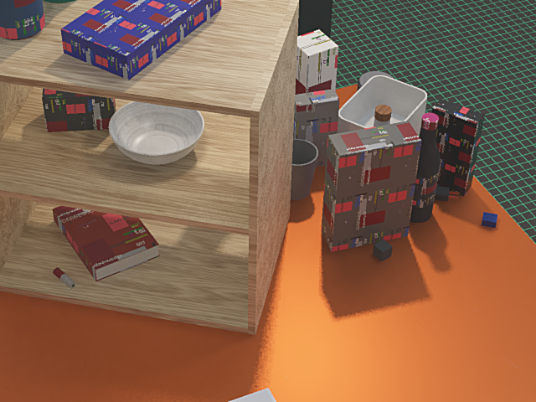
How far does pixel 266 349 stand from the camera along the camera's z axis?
184.7 centimetres

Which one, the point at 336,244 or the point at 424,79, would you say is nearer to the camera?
the point at 336,244

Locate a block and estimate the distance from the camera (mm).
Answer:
(489, 219), 2081 mm

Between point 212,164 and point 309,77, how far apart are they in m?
0.448

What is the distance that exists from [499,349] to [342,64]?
227.1cm

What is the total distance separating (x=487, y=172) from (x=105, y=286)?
1.920m

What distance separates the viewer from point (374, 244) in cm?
204.5

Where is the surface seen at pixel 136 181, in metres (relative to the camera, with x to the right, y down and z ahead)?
(-0.217, -0.032, 1.790)

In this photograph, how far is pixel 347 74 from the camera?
3.952 metres

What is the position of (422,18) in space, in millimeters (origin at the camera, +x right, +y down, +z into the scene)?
(603, -711, 4241)

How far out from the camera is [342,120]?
2.192 meters

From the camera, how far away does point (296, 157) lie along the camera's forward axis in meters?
2.140

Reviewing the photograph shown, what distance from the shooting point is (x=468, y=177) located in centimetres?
212.5

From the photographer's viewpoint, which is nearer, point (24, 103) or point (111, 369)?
point (111, 369)

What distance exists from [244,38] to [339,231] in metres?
0.465

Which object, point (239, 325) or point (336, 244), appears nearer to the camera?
point (239, 325)

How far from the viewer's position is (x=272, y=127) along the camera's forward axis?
170.4cm

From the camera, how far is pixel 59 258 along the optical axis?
1.982 m
